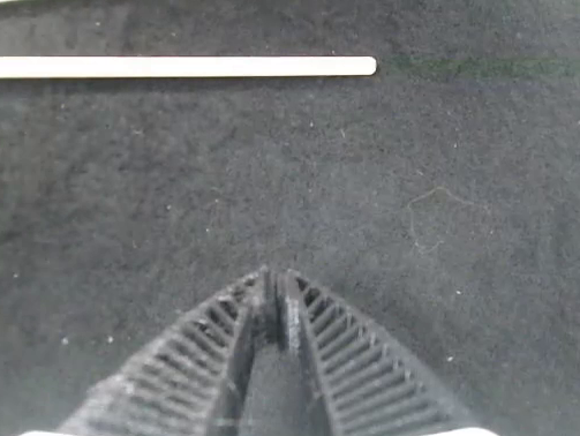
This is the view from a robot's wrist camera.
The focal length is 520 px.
- Tell me which of the spot at pixel [81, 155] and the spot at pixel [552, 38] is more distant from the lens.
A. the spot at pixel [81, 155]
B. the spot at pixel [552, 38]
- B. the spot at pixel [552, 38]
- Please tell me the depth of the spot at pixel [522, 69] as seen from the camera.
A. 188 mm
B. 88 mm
- A. 188 mm
- Determine the distance from the spot at pixel [174, 271] to the spot at pixel [539, 217].
A. 121 mm
B. 217 mm
- A. 121 mm
- please estimate depth for the spot at pixel [539, 217]
A. 175 mm
B. 91 mm
- A. 175 mm
- How far does the camera sit from the spot at pixel [330, 110]?
A. 280 mm
B. 451 mm
C. 174 mm
- C. 174 mm
